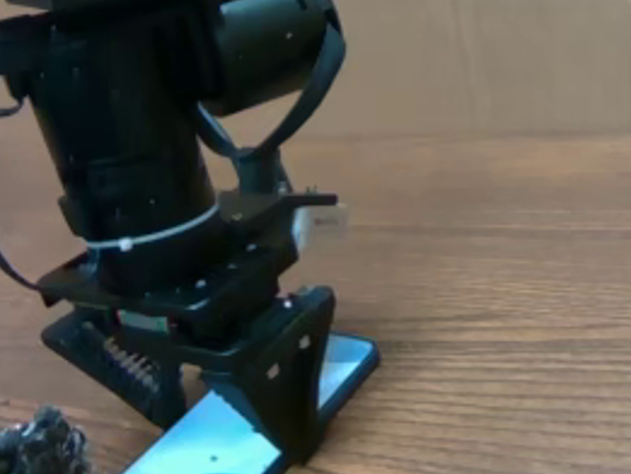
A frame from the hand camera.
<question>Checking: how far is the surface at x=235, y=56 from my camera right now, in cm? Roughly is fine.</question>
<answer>32 centimetres.</answer>
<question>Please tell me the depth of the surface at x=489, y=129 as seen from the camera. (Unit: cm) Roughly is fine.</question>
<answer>68 centimetres, roughly.</answer>
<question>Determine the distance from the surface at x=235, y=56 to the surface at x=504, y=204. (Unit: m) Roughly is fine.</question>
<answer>About 0.29 metres apart.</answer>
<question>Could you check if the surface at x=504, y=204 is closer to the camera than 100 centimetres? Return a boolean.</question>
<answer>true</answer>
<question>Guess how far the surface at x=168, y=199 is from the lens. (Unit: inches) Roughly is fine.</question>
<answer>I'd say 13 inches.</answer>
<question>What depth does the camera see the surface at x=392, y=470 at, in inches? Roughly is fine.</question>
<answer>Looks like 14 inches.</answer>
